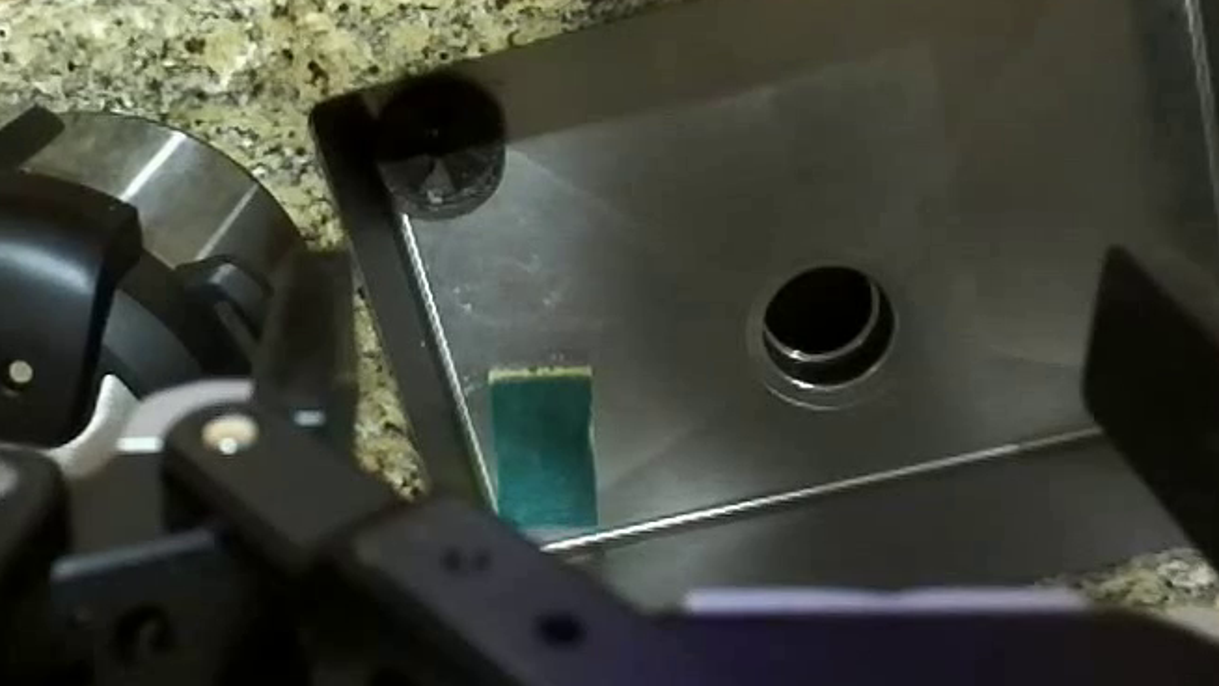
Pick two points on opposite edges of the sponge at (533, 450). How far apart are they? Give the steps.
Real size ≈ 6.9 cm
Endpoints: (491, 453), (591, 448)
Apparent size = √((591 − 491)² + (453 − 448)²) = 100 px
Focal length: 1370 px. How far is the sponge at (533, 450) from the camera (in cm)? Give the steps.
Depth = focal length × real size ÷ apparent size = 1370 × 6.9 ÷ 100 = 94.5 cm
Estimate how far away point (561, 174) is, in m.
0.883
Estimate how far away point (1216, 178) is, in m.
0.847
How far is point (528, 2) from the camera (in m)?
0.688
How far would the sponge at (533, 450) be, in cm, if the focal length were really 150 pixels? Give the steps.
Depth = focal length × real size ÷ apparent size = 150 × 6.9 ÷ 100 = 10.3 cm
